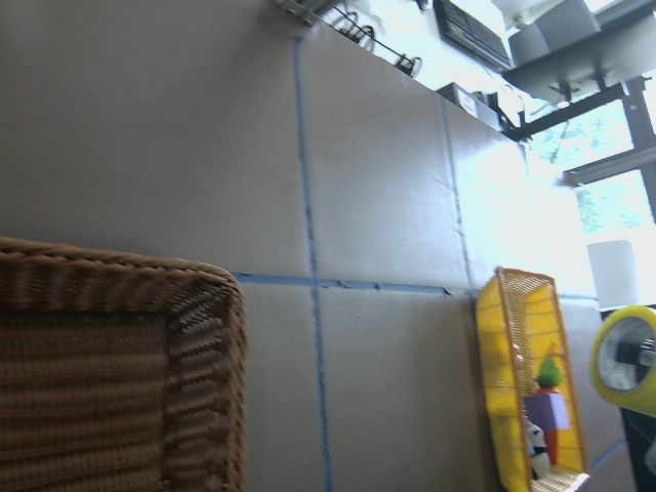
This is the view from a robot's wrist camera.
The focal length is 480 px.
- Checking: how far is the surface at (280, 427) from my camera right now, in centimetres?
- Estimated at 48.3 centimetres.
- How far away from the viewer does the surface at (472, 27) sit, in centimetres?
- About 139.0 centimetres.
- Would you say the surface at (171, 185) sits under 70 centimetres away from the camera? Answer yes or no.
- yes
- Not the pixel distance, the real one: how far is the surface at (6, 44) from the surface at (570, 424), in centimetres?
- That's roughly 104.9 centimetres.
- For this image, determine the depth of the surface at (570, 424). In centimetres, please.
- Roughly 93.1 centimetres.
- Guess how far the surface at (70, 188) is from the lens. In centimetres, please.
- Approximately 39.0 centimetres.
